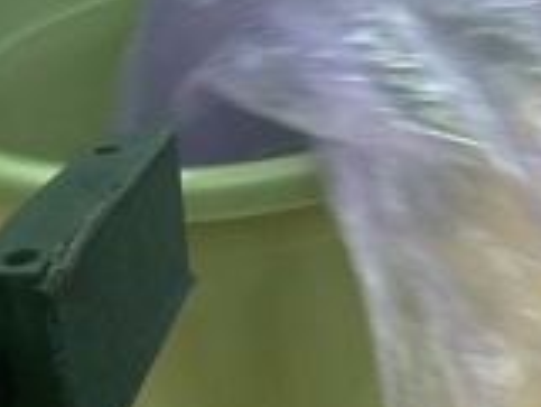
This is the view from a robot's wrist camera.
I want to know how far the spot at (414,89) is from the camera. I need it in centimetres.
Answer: 15.5 cm from the camera.
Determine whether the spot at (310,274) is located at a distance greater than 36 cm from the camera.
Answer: No
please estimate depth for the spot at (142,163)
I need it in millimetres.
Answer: Roughly 93 mm from the viewpoint.
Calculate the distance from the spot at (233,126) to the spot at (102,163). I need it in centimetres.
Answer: My estimate is 9.9 cm.
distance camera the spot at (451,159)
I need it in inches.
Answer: It's 6.0 in away.
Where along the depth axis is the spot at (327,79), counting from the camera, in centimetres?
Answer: About 15.9 cm from the camera.
